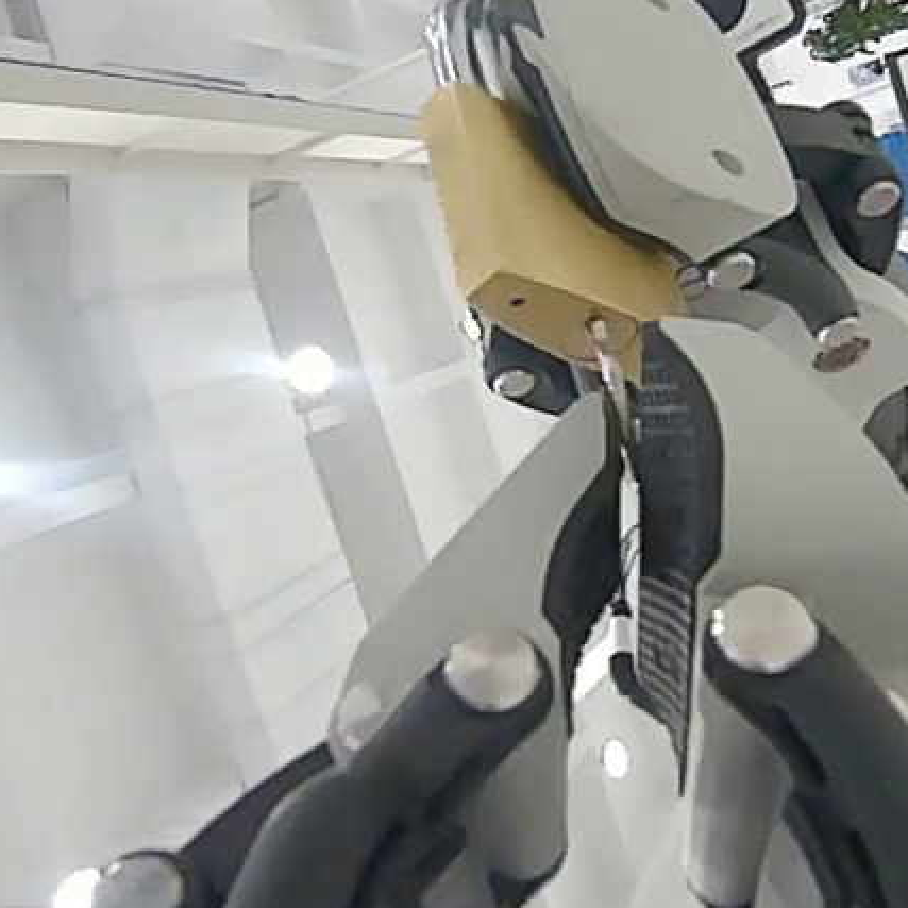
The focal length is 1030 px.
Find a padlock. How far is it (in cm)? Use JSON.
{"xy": [530, 213], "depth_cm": 17.3}
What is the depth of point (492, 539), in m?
0.119
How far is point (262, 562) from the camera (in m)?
4.236
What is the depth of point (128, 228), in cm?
401.4
